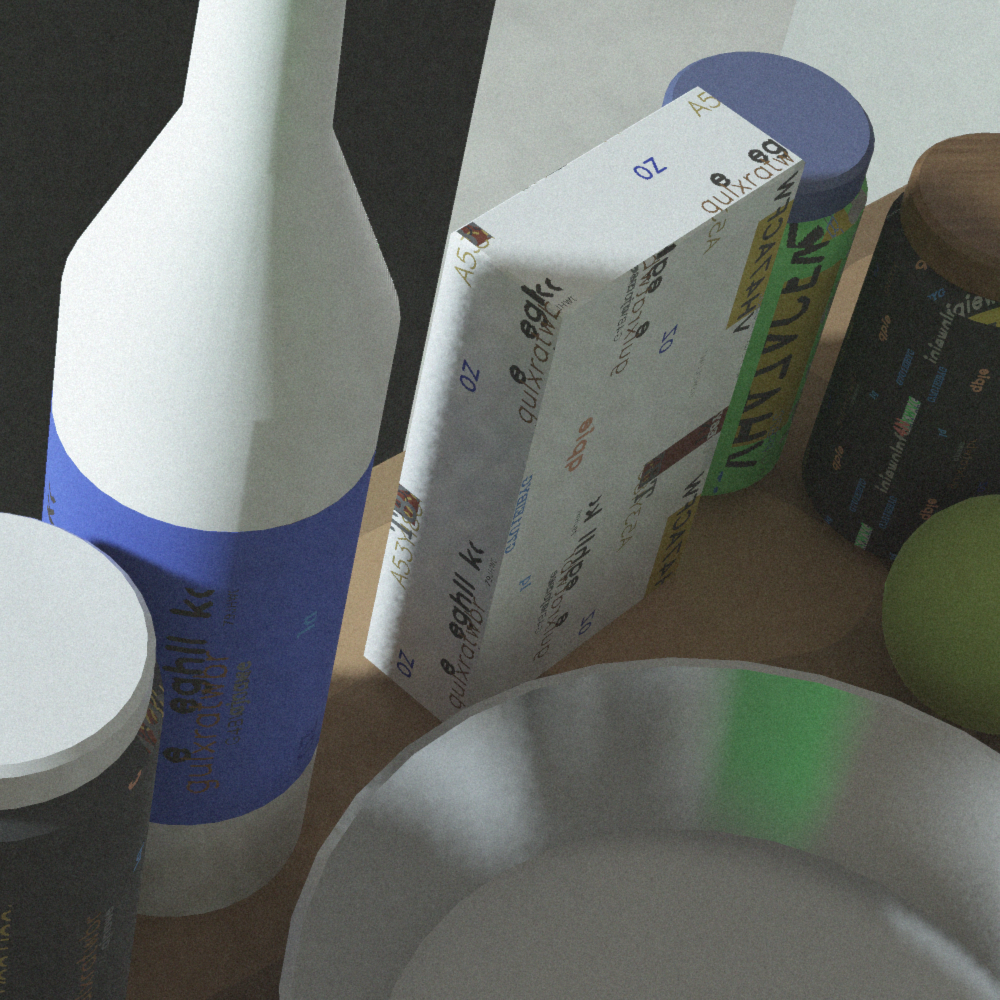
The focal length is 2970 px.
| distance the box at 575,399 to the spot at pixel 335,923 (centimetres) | 14 |
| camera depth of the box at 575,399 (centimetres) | 75 |
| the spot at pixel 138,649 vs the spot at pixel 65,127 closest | spot at pixel 138,649 |
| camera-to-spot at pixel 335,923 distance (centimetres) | 74 |
